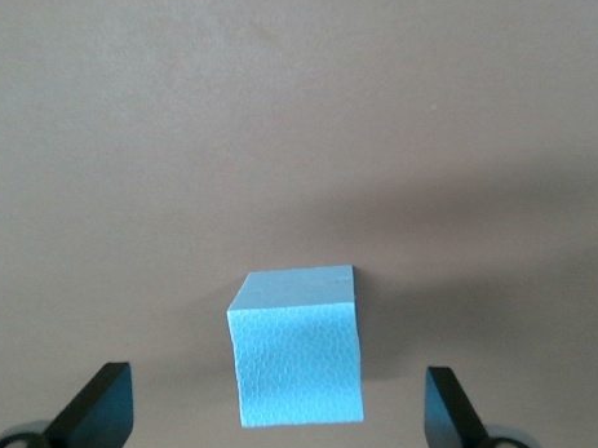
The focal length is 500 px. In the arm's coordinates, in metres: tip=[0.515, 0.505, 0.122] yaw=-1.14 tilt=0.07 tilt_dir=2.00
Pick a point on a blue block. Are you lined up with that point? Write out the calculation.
Blue block: at (296, 347)
Going straight down, the gripper lands at: (299, 314)
Offset right in the image ≈ -0.002 m
Offset up in the image ≈ -0.016 m
Image right, in the arm's axes = (cos(yaw), sin(yaw)) = (cos(-1.14), sin(-1.14)) = (0.418, -0.909)
Image up, in the arm's axes = (-sin(yaw), cos(yaw)) = (0.909, 0.418)
Move = offset right × image right + offset up × image up = -0.002 × (0.418, -0.909) + (-0.016) × (0.909, 0.418) = (-0.015, -0.005) m
New position = tip + move = (0.515, 0.505) + (-0.015, -0.005) = (0.500, 0.500) m
Length of the move = √((-0.015)² + (-0.005)²) = 0.016 m
Lined up (within 0.02 m)? 0.016 < 0.02, so yes
